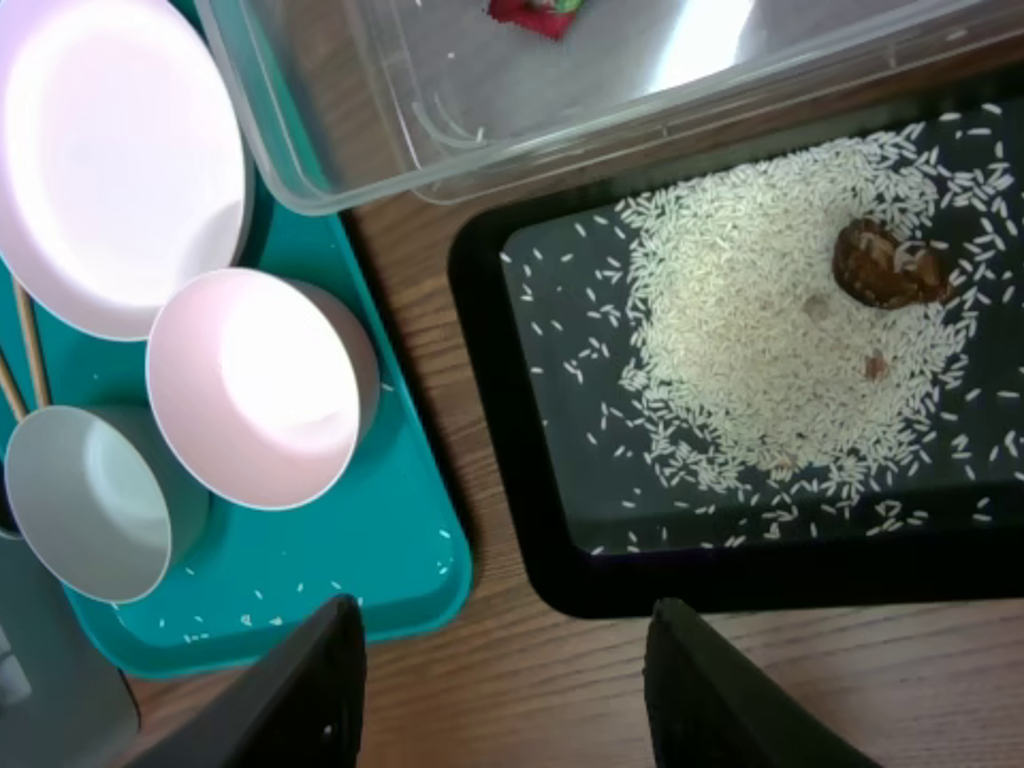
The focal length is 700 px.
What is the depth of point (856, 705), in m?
0.326
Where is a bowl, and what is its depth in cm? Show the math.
Location: (263, 365)
Edges: (152, 333), (358, 437)
Apparent size = sqrt((358 - 152)^2 + (437 - 333)^2) = 231 px
Real size: about 11.2 cm
Distance from the camera = focal length * real size / apparent size = 700 * 11.2 / 231 = 33.9 cm
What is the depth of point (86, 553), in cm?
41.7
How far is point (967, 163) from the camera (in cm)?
25.5
